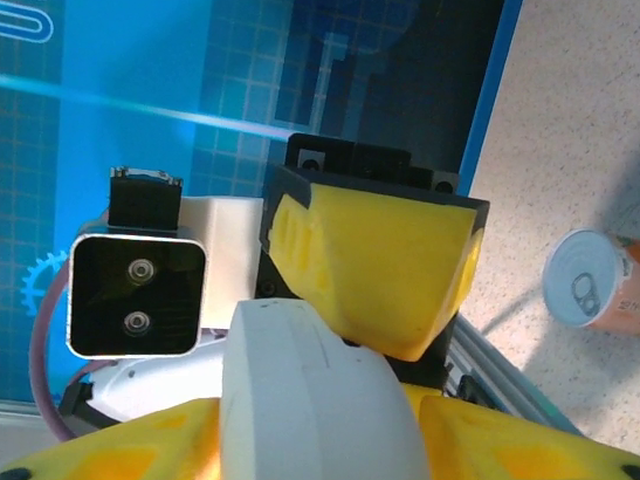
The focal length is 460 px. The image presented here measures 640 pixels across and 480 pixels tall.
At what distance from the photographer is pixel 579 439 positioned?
0.070 m

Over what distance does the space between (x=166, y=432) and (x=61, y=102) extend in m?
0.705

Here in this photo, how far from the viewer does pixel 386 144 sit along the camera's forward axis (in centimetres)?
71.4

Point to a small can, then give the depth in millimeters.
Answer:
(617, 286), 307 millimeters

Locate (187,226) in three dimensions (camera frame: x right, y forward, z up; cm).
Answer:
(-4.7, 16.1, 0.5)

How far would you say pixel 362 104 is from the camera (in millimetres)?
695

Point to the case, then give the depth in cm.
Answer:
[318, 422], 6.3 cm

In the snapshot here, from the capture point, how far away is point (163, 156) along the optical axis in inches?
26.75

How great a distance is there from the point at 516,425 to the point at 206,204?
0.398 ft

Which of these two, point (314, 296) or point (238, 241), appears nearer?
point (314, 296)

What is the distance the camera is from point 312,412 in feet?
0.209

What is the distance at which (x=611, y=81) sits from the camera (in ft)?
1.403

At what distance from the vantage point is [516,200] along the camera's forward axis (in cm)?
54.8

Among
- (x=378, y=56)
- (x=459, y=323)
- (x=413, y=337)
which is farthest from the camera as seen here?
(x=378, y=56)

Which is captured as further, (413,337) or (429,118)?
(429,118)

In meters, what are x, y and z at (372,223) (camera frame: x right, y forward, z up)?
(0.010, 0.088, 0.003)

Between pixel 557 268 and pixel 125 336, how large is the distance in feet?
1.090

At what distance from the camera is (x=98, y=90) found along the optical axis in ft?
2.124

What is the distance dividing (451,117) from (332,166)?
2.035 ft
